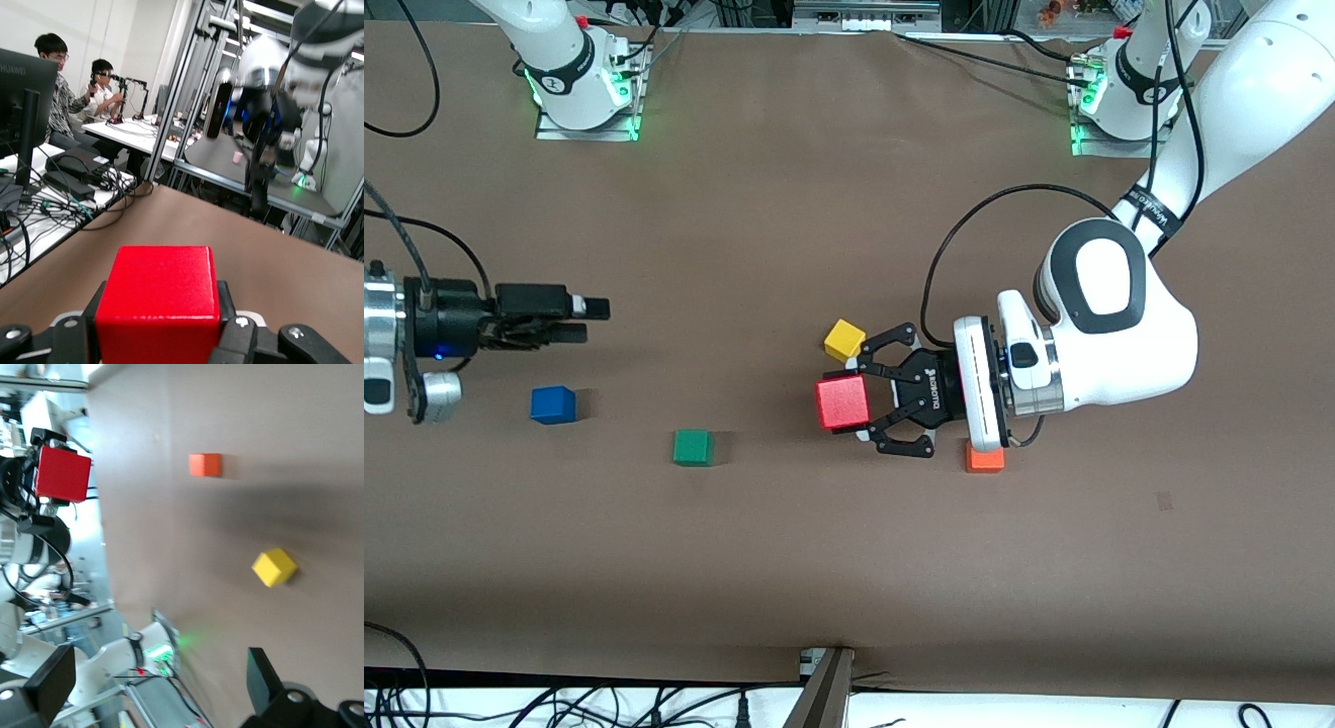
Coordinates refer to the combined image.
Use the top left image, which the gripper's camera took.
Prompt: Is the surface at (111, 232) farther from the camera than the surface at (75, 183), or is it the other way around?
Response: The surface at (75, 183).

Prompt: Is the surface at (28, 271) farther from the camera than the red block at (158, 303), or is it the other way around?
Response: The surface at (28, 271).

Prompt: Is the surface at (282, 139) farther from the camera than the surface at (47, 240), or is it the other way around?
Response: The surface at (47, 240).

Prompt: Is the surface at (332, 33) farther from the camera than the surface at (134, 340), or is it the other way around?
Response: The surface at (332, 33).

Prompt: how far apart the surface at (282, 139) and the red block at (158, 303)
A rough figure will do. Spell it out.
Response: Thirty-four centimetres.

